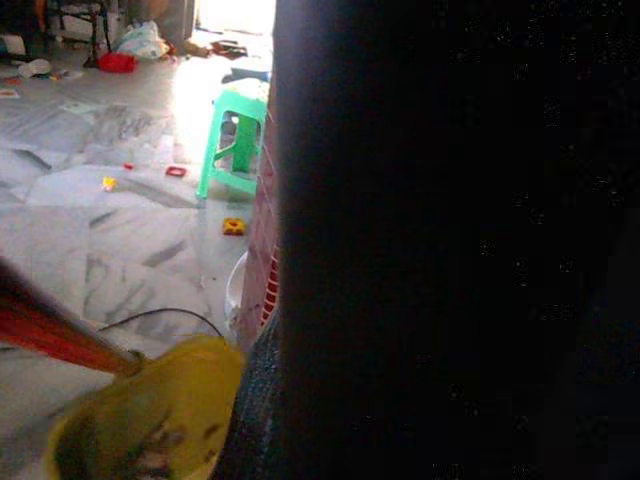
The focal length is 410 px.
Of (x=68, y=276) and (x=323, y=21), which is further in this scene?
(x=68, y=276)

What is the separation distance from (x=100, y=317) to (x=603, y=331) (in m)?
1.093

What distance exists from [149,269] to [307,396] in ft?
3.854

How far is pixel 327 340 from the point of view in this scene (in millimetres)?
60

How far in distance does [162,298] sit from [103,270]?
0.192m

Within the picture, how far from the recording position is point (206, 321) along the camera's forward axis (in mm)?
1026

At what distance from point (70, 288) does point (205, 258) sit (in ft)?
1.146

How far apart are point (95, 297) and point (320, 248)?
3.693 feet

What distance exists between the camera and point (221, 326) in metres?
1.020

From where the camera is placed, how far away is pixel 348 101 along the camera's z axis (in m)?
0.051

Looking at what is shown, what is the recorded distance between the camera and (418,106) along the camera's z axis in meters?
0.051

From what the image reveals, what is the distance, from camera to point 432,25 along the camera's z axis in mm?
49

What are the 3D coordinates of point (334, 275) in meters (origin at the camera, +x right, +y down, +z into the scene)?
(0.002, 0.005, 0.058)

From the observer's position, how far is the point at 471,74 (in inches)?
1.95

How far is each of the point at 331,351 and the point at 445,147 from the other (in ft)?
0.109

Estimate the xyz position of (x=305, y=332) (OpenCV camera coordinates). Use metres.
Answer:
(-0.002, 0.014, 0.060)

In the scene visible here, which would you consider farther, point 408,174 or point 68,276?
point 68,276

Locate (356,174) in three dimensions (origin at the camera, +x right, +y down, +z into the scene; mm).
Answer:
(5, -8, 53)

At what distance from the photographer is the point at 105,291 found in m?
1.043

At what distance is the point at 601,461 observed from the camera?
0.061 meters
